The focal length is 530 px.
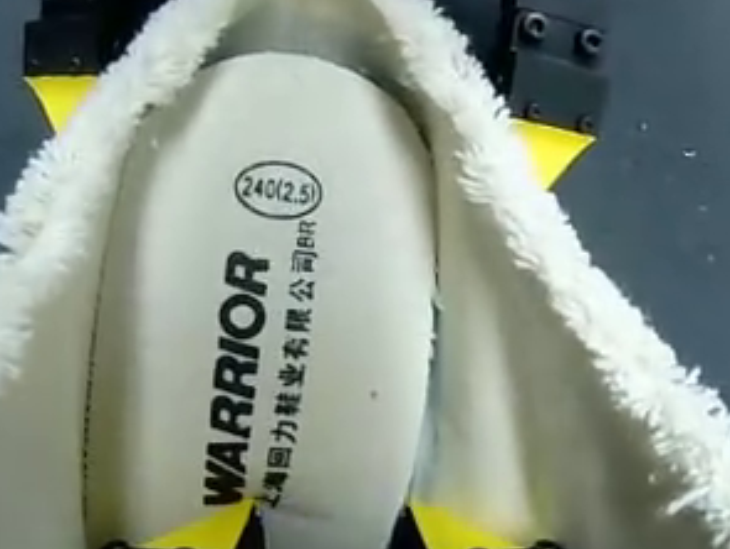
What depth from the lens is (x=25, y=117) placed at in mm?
117

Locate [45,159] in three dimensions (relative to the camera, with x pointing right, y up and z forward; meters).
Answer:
(-0.047, 0.018, 0.066)

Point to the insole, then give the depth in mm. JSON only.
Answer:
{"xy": [283, 283], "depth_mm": 102}

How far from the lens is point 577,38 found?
0.290ft

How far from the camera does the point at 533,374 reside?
83 millimetres

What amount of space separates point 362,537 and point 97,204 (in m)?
0.080

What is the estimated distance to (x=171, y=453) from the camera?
0.303ft

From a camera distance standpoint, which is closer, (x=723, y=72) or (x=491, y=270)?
(x=491, y=270)

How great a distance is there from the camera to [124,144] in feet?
0.248

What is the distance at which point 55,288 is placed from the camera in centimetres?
6.2

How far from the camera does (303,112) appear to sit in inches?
4.22

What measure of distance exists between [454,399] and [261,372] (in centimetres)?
3.8

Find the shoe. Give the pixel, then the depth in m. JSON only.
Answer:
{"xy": [627, 406], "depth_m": 0.057}

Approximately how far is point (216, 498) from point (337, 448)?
0.027 meters

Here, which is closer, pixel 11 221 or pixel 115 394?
pixel 11 221

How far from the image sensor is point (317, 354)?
0.332ft

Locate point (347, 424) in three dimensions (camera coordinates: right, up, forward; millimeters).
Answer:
(-3, -29, 100)

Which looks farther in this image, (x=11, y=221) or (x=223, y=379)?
(x=223, y=379)

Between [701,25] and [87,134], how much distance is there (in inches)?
8.23
